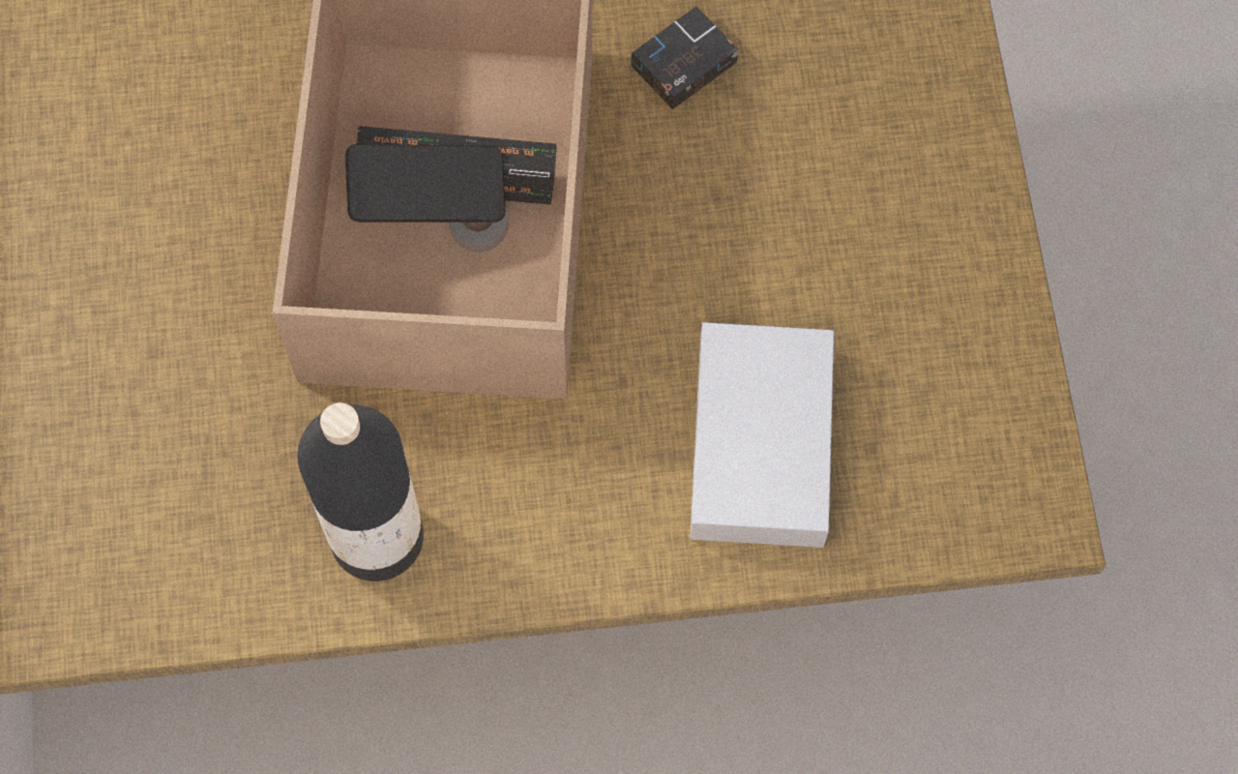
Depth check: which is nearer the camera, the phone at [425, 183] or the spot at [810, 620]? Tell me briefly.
the phone at [425, 183]
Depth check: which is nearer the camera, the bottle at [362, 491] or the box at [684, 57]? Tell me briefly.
the bottle
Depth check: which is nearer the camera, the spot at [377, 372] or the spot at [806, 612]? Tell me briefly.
the spot at [377, 372]
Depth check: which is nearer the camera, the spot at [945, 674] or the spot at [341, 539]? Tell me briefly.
the spot at [341, 539]
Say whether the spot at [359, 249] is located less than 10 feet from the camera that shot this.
Yes.
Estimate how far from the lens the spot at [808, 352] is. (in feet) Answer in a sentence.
It's 6.6 feet away.
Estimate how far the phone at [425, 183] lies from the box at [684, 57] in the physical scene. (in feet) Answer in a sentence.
I'd say 1.0 feet.
